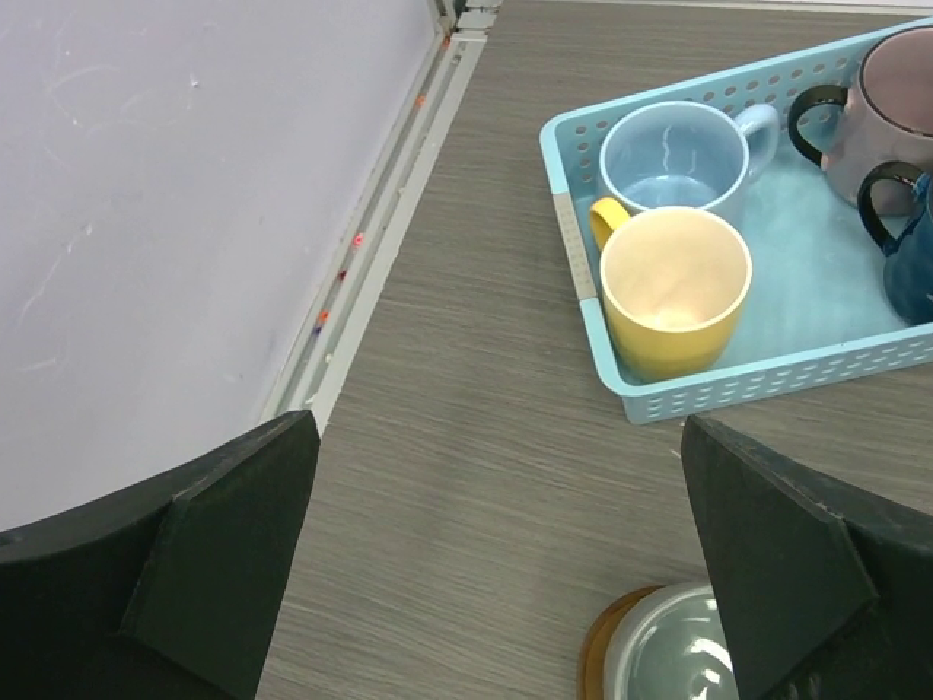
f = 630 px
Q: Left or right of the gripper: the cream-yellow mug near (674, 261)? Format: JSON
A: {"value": "right"}
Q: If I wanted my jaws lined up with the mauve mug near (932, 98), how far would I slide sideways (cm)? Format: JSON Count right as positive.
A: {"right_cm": 26.0}
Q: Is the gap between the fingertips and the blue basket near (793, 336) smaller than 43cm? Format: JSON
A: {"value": true}
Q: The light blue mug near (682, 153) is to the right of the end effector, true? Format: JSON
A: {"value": true}
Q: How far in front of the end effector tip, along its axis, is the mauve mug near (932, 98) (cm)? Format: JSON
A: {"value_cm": 27.7}
